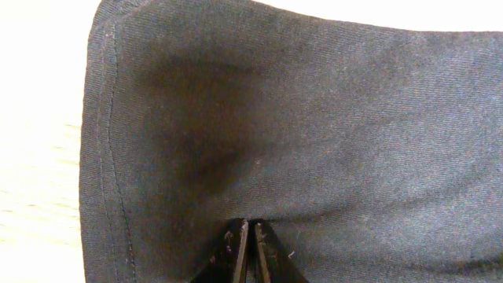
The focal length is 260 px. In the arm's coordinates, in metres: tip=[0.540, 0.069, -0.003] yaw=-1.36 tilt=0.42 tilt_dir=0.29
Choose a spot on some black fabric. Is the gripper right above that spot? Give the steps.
Black fabric: at (314, 118)
Going straight down, the gripper lands at: (250, 228)
Error right in the picture ≈ 0.025 m
Error up in the picture ≈ 0.043 m
Picture right, in the arm's axes = (cos(yaw), sin(yaw)) = (cos(-1.36), sin(-1.36)) = (0.209, -0.978)
Picture up, in the arm's axes = (-sin(yaw), cos(yaw)) = (0.978, 0.209)
Move = error right * picture right + error up * picture up = 0.025 * (0.209, -0.978) + 0.043 * (0.978, 0.209) = (0.047, -0.015) m
Target = tip + move = (0.540, 0.069) + (0.047, -0.015) = (0.587, 0.054) m
Distance to move = sqrt(0.047^2 + (-0.015)^2) = 0.049 m
Lined up (within 0.02 m)? 0.049 >= 0.02, so no
